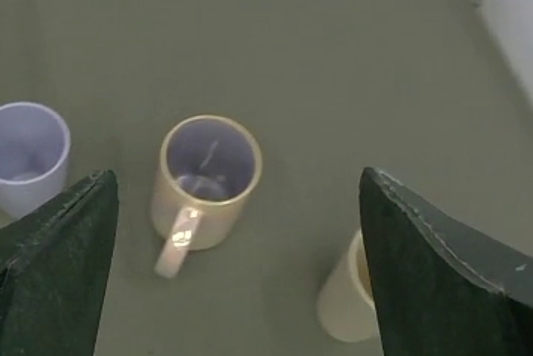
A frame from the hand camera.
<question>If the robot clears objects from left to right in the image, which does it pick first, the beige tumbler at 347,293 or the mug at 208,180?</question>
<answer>the mug</answer>
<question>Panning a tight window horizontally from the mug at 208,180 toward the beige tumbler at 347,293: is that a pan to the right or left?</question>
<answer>right</answer>
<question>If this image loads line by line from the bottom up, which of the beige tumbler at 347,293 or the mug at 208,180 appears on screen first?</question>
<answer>the beige tumbler</answer>
